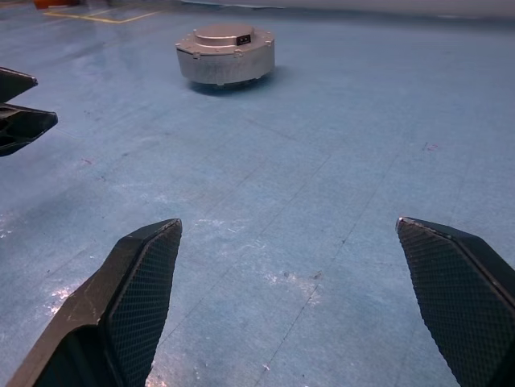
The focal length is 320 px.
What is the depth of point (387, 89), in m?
0.30
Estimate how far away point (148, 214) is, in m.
0.18
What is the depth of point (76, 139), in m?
0.25
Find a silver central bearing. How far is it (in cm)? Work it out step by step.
Location: (222, 54)
Edge pixels: (178, 60), (273, 46)
Size in the image = sqrt((273 - 178)**2 + (60 - 46)**2) = 96 px
Physical size ~ 9.2 cm
Distance = focal length * physical size / size in the image = 320 * 9.2 / 96 = 30.7 cm
